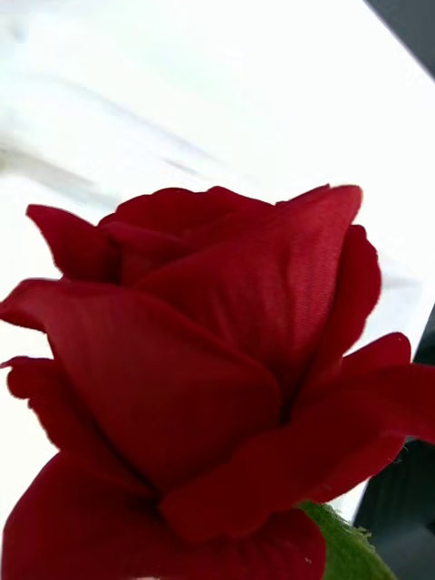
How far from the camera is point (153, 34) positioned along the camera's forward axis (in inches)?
8.65

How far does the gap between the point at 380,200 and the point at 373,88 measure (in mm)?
99

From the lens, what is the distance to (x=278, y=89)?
26.8cm

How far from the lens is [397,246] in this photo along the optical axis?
373 millimetres

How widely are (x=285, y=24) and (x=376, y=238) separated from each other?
0.673 ft

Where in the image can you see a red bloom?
(208, 381)

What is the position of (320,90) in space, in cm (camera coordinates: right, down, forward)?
(8.7, -16.3, 28.6)

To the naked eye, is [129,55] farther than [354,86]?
No

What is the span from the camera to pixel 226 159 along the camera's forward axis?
260 millimetres

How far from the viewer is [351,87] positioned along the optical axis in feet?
0.983

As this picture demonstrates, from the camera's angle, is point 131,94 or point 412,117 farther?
point 412,117

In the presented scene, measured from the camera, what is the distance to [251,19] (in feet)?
0.809

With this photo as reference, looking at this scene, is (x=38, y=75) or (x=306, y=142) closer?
(x=38, y=75)

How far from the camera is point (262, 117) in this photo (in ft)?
0.875

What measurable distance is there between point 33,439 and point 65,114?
0.206 meters

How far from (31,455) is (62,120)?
213 mm

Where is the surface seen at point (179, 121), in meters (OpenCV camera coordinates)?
(-0.022, -0.114, 0.239)

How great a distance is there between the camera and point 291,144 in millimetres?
283
